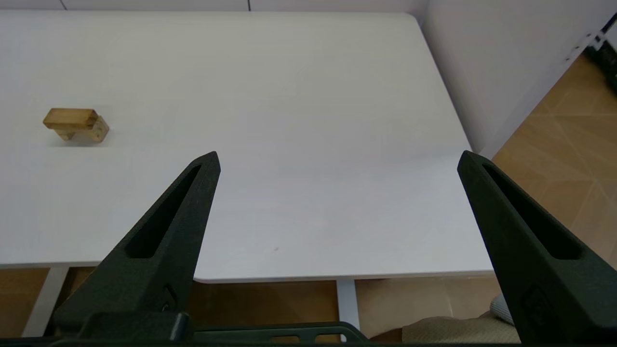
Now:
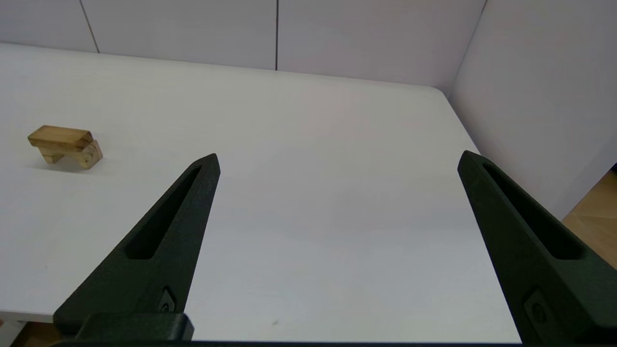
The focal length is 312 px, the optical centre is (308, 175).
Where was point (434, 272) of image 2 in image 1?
[393, 200]
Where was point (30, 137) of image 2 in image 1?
[44, 121]
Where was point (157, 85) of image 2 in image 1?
[136, 43]
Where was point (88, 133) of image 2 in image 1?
[93, 111]
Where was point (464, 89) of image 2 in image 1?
[436, 15]
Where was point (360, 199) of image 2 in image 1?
[335, 145]
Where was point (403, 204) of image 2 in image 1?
[371, 145]
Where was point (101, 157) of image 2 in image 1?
[108, 129]
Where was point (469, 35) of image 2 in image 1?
out of view
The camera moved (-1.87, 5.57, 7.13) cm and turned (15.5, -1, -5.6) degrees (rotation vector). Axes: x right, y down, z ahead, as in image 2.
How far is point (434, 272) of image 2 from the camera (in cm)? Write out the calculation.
Same point in image 1: (393, 200)
Lens distortion: small
With the camera's turn undone = (393, 200) rotated by (-15.5, 1, 5.6) degrees = (397, 299)
Disparity in x = 397 - 434 = -37 px
Pixels from centre = 397 - 308 = 89 px
Depth = (focal length * move right - pixels from centre * move ahead) / disparity = (312 * (-1.87) - 89 * 7.13) / (-37) = (-583.44 - 634.57) / (-37) = -1218.01 / (-37) = 32.9 cm
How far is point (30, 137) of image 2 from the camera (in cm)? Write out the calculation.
Same point in image 1: (44, 121)
Lens distortion: small
With the camera's turn undone = (44, 121) rotated by (-15.5, 1, 5.6) degrees = (61, 182)
Disparity in y = 182 - 137 = 45 px
Pixels from centre = 182 - 175 = 7 px
Depth = (focal length * move down - pixels from centre * move ahead) / disparity = (312 * 5.57 - 7 * 7.13) / 45 = (1737.84 - 49.91) / 45 = 1687.93 / 45 = 37.5 cm
